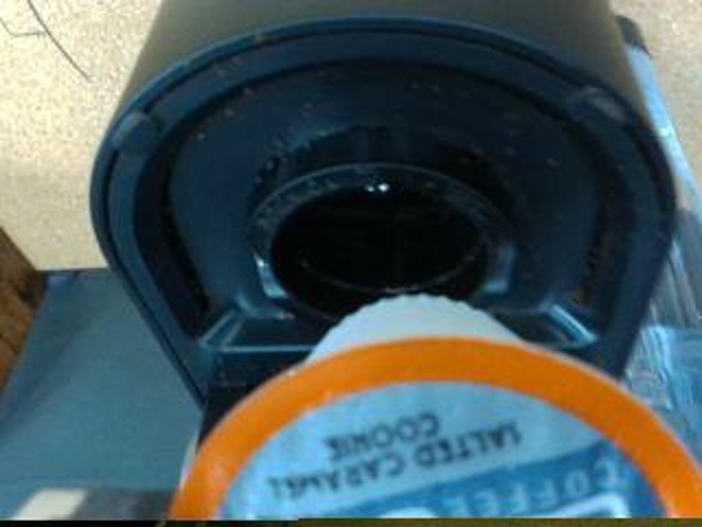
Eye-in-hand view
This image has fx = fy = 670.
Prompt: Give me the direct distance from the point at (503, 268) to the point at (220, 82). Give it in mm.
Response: approx. 73 millimetres

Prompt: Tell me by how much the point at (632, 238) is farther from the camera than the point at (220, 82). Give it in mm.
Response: approx. 24 millimetres

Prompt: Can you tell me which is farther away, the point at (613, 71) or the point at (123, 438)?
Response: the point at (123, 438)

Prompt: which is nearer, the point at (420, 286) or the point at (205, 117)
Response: the point at (205, 117)

